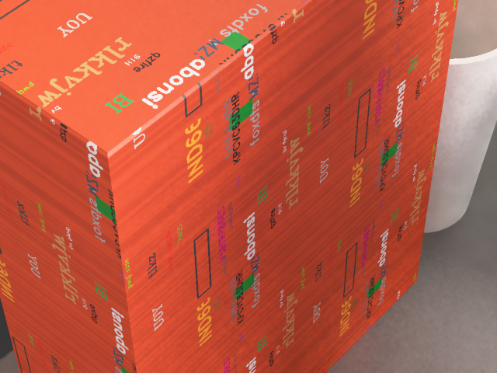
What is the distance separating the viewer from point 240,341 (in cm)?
41.9

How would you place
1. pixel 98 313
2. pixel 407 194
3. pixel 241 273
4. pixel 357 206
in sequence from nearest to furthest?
pixel 98 313 → pixel 241 273 → pixel 357 206 → pixel 407 194

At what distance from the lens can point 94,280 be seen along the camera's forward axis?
35.2 cm

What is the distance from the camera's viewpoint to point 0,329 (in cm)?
99.7

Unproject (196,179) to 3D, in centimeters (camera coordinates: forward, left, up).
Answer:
(34.2, 1.4, 0.2)

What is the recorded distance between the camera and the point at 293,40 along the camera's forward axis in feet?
1.131

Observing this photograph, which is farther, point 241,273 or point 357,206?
point 357,206

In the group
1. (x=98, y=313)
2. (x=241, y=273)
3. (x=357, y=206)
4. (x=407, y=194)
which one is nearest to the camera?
(x=98, y=313)

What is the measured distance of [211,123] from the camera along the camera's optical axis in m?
0.333

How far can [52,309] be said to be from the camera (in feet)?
1.275

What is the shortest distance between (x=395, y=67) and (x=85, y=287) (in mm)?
126

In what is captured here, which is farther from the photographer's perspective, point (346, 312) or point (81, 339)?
point (346, 312)

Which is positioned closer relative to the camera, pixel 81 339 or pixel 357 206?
pixel 81 339

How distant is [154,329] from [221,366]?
5.8 cm

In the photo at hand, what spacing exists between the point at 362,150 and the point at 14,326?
0.433ft

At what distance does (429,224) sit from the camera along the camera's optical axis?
1.793 ft

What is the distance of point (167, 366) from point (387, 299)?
15.4 centimetres

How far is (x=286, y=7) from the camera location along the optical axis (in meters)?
0.339

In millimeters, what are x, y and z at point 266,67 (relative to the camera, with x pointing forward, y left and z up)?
(341, -5, 32)

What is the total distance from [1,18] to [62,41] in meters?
0.020

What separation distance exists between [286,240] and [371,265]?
0.082m

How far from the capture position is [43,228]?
1.167 ft

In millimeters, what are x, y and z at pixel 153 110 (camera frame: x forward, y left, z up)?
(312, 24, 19)
